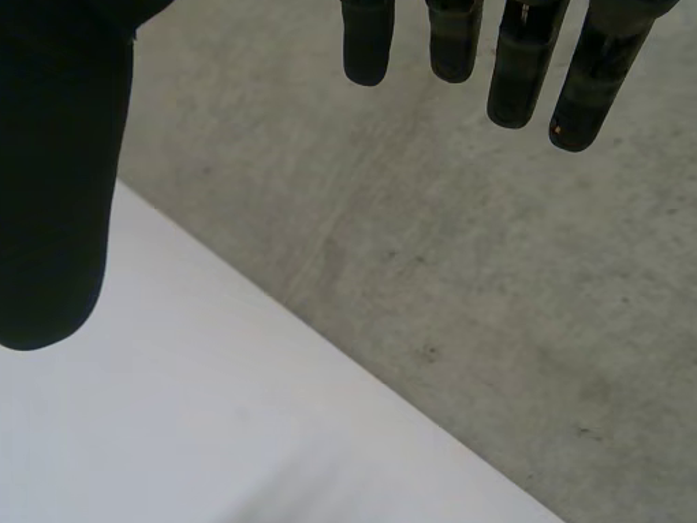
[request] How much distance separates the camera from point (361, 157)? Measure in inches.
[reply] roughly 27.9 inches
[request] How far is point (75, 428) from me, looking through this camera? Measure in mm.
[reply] roughly 417 millimeters
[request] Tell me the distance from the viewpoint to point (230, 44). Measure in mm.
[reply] roughly 770 millimeters
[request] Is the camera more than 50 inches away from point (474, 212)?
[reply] nope
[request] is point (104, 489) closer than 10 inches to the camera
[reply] nope
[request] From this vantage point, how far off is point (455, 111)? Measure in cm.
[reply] roughly 65.8 centimeters
